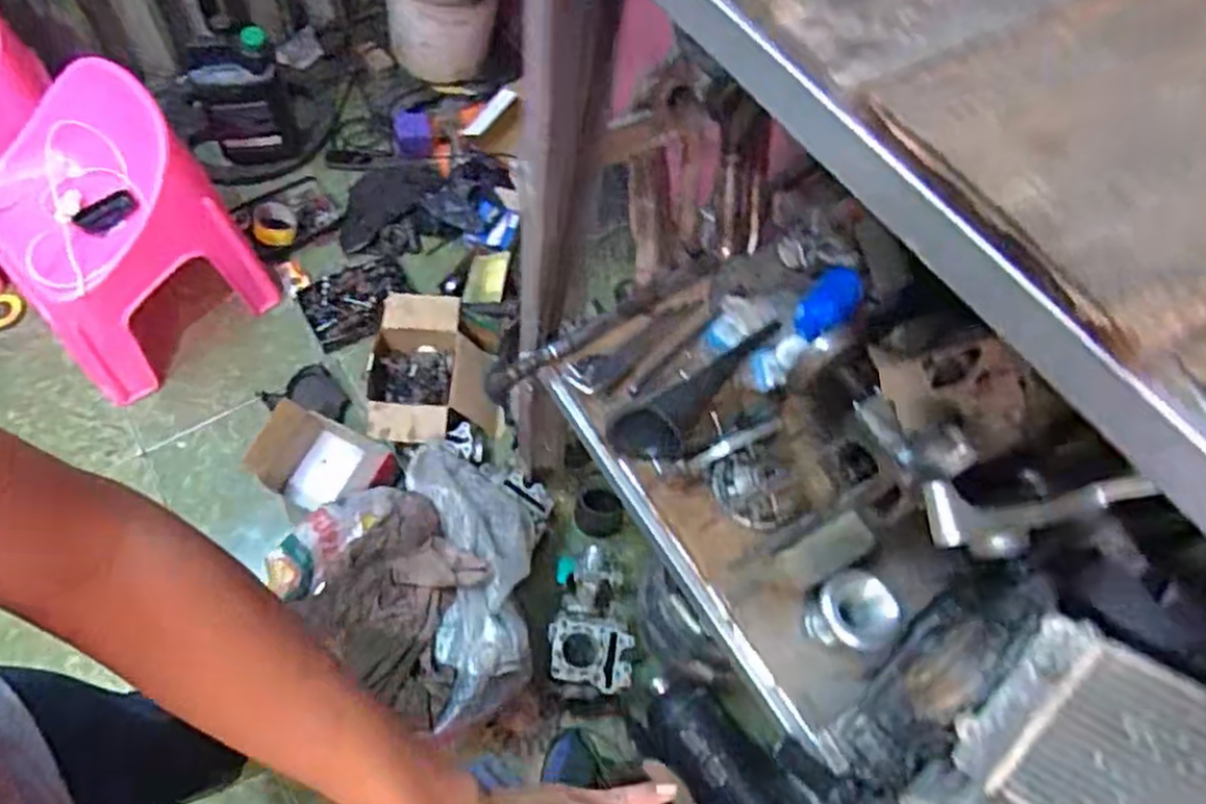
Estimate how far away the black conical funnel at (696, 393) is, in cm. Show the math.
Endpoints: (606, 433), (781, 327)
Physical size ≈ 24.9 cm
Apparent size = √((781 - 606)² + (433 - 327)²) = 205 px
Focal length ≈ 770 px
Depth = focal length · physical size / apparent size = 770 · 24.9 / 205 = 93.5 cm
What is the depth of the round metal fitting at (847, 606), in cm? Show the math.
Endpoints: (804, 613), (902, 613)
Physical size ≈ 10.0 cm
Apparent size = 902 - 804 = 98 px
Depth = focal length · physical size / apparent size = 770 · 10.0 / 98 = 78.6 cm
